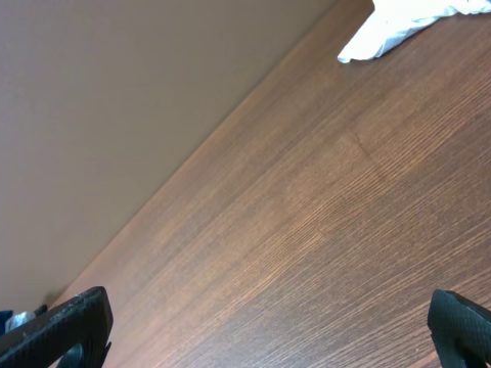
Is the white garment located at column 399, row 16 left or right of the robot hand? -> My answer: right.
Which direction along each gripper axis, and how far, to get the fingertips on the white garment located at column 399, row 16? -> The gripper should go 136mm to the right, 88mm up and 348mm forward.
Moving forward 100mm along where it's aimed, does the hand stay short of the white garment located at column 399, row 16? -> yes
